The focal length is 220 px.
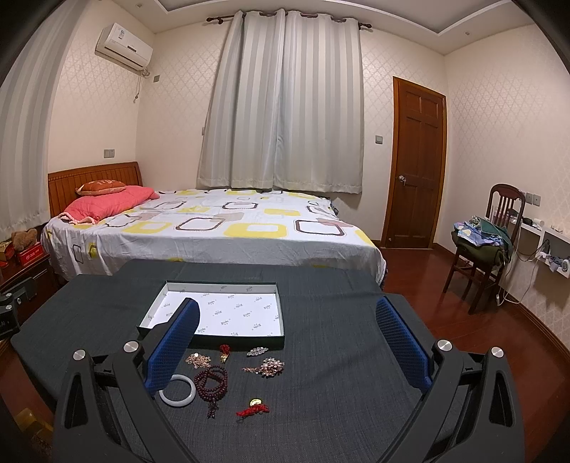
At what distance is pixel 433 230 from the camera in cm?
238.4

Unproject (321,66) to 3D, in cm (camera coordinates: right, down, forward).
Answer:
(34.4, -177.0, 170.5)

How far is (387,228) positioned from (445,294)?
1088 mm

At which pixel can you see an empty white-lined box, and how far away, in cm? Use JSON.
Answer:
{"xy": [221, 310], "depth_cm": 51.2}

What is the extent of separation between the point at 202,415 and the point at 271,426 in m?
0.11

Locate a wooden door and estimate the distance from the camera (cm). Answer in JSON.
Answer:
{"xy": [415, 167], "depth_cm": 211.7}

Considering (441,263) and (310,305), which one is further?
(441,263)

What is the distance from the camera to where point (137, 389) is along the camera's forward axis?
1.73 inches

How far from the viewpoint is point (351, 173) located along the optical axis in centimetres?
208.1

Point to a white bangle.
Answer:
(178,390)

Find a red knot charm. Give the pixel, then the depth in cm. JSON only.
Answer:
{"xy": [254, 410], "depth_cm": 26.7}

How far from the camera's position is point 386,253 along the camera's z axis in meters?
2.26

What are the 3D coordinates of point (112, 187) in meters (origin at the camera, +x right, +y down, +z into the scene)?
(-1.389, -0.407, 1.272)

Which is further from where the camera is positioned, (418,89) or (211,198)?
(418,89)

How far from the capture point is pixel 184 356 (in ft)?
1.17

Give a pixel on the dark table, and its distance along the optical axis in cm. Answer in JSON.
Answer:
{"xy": [338, 321], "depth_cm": 49.7}

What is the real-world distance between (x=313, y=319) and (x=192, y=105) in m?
2.39

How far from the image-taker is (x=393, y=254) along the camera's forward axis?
2.25 meters

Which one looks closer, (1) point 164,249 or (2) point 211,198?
(1) point 164,249

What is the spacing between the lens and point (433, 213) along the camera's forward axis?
2.31m

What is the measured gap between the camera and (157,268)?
717 millimetres

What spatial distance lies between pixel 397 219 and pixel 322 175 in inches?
41.22
